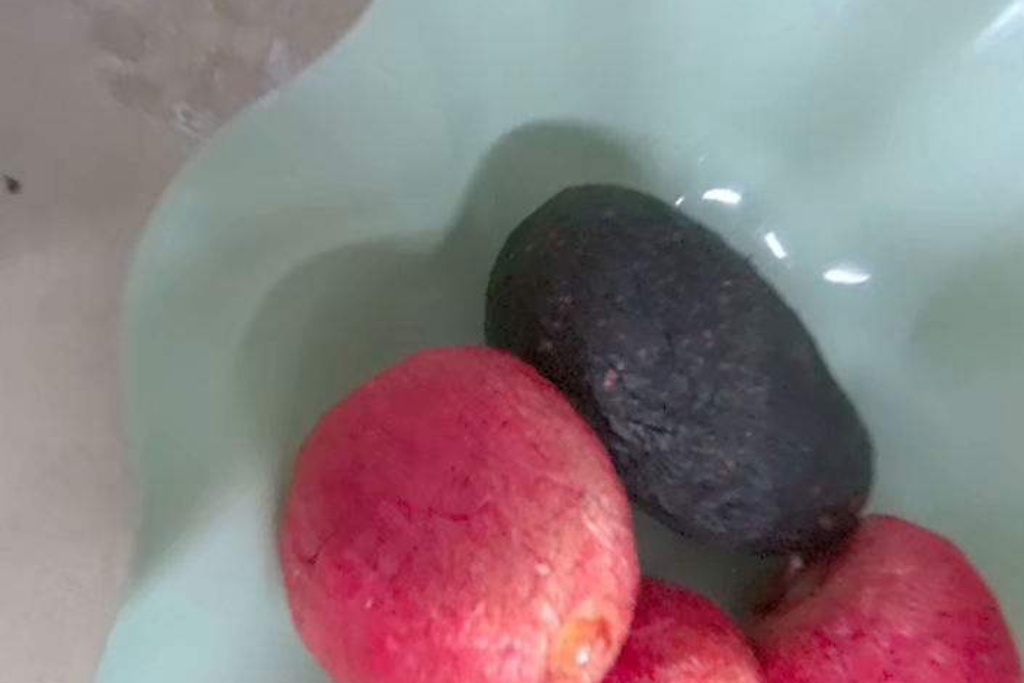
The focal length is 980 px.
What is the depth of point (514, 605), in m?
0.14
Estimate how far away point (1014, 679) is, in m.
0.19
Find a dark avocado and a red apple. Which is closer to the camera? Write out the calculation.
Dark avocado: at (642, 316), depth ≈ 18.0 cm
Red apple: at (458, 539), depth ≈ 14.3 cm
Compare the depths: 14.3 < 18.0
Answer: red apple
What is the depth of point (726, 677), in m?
0.17
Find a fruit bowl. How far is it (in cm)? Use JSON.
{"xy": [748, 42], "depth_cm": 21.4}
